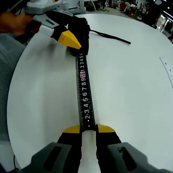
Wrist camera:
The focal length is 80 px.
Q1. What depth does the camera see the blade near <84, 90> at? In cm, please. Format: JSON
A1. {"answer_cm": 13.0}

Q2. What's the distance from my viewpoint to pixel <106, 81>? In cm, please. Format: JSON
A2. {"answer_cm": 14.7}

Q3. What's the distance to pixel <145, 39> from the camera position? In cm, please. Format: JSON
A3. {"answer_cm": 21.2}

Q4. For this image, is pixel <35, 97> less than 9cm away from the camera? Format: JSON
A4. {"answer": false}

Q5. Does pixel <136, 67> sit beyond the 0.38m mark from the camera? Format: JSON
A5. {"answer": false}

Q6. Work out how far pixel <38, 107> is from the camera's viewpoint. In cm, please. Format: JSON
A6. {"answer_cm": 13.6}

